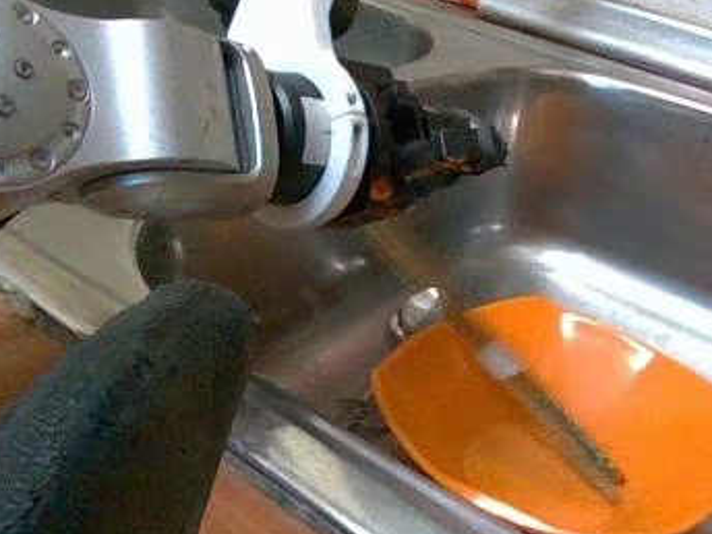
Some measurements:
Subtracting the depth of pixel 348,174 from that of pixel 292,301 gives 21 cm.
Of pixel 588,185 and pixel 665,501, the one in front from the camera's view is pixel 665,501.
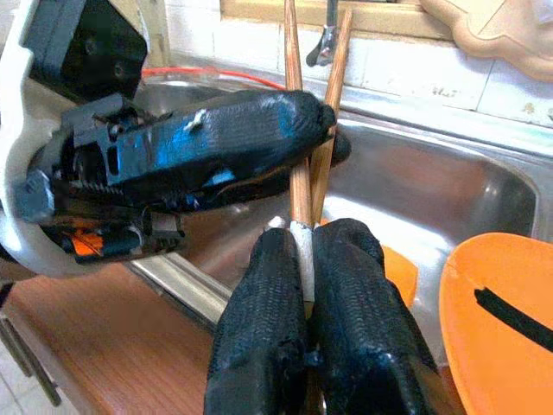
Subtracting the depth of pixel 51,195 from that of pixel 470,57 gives 39 cm.
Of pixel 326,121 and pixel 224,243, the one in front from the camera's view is pixel 326,121.
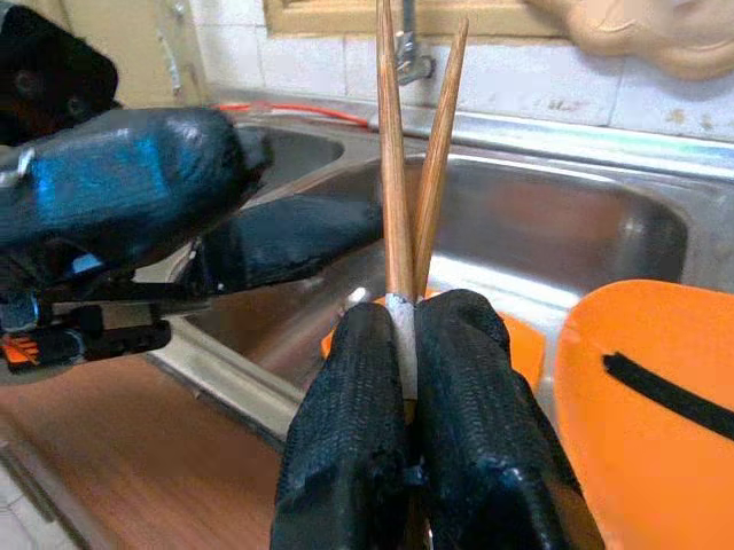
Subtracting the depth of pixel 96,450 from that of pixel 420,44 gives 38 cm.
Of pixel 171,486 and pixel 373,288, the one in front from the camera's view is pixel 171,486.
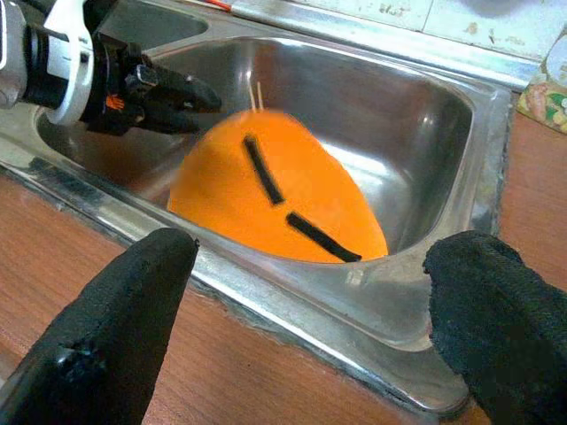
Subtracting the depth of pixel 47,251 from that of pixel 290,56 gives 33 cm.
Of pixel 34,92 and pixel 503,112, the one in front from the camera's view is pixel 34,92.
